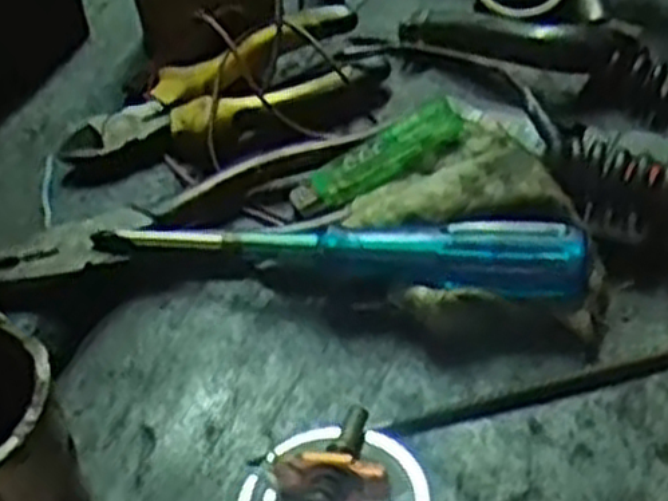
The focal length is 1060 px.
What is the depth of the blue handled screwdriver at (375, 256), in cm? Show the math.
Edge pixels: (105, 250), (590, 250)
True span parallel to the image plane ≈ 19.1 cm
Span in pixels = 590 - 105 = 485 px
Depth = focal length · true span / span in pixels = 1060 · 19.1 / 485 = 41.7 cm
